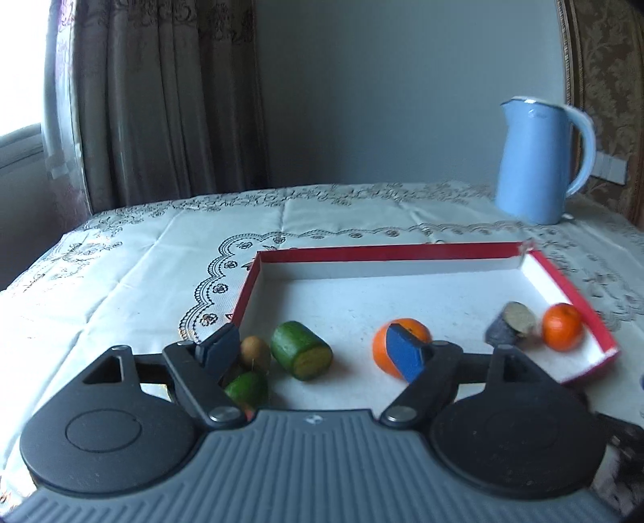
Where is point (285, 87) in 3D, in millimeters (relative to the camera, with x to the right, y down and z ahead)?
(-121, -713, 1128)

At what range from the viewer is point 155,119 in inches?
28.41

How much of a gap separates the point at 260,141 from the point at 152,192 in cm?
63.4

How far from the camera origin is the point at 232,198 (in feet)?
1.942

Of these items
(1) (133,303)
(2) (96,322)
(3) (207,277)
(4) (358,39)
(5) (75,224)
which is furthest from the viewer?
(4) (358,39)

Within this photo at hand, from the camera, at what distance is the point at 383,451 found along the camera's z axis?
49 mm

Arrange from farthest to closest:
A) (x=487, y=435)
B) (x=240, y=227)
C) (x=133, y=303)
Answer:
(x=240, y=227) → (x=133, y=303) → (x=487, y=435)

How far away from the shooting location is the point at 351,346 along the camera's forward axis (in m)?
0.228

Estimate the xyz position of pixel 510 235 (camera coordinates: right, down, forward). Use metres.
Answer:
(0.309, -0.033, 0.398)

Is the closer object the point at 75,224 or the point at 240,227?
the point at 240,227

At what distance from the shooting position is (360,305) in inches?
10.78

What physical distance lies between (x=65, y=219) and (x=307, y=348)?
2.640ft

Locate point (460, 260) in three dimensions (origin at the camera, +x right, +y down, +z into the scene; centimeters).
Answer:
(16.1, 0.5, 30.4)

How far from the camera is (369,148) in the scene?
1145 millimetres

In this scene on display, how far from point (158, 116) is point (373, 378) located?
34.76 inches

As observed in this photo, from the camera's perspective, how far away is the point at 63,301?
0.287 m

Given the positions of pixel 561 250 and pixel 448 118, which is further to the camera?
pixel 448 118

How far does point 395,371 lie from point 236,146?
3.803 feet

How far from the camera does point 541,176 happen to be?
41.0cm

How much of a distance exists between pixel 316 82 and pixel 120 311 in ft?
3.724

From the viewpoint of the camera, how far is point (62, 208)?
0.595 m

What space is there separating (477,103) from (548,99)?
11.55 inches

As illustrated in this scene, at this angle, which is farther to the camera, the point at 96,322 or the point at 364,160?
the point at 364,160
